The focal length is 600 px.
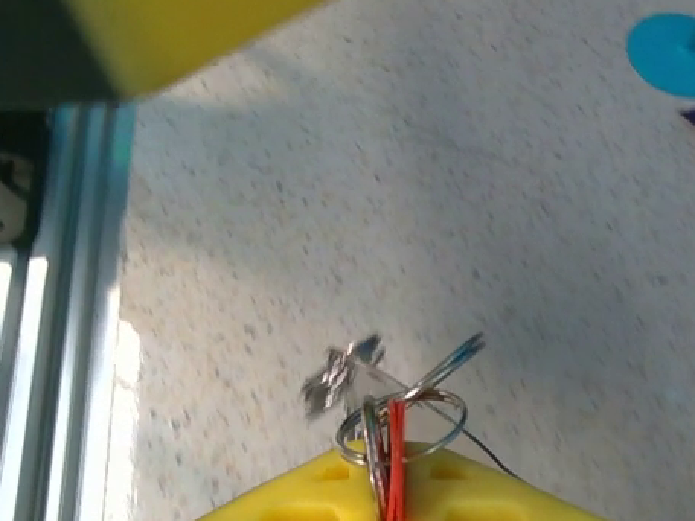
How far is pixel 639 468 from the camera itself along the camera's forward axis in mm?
281

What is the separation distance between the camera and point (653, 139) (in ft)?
1.183

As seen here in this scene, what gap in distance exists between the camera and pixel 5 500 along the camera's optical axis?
283 mm

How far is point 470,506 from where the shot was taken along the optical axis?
71 millimetres

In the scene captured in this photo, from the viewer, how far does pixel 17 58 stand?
0.250 ft

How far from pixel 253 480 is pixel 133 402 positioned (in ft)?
0.234

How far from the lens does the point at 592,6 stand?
0.409 m

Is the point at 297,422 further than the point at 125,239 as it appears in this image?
No

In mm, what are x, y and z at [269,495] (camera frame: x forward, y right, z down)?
(75, -10, 29)

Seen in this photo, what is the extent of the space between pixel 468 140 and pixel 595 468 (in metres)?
0.197

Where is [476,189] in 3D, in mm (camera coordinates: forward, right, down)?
(347, 76, -42)

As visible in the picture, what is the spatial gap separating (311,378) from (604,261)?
6.87 inches

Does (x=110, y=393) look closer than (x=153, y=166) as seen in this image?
Yes

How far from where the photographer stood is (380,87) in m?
0.380

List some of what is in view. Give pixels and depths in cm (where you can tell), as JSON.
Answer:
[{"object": "keyring", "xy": [412, 416]}, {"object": "red key", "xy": [393, 468], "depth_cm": 7.3}]

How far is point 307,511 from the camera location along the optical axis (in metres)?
0.072

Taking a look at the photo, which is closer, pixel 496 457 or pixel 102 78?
pixel 102 78

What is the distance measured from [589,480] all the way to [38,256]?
0.308 m
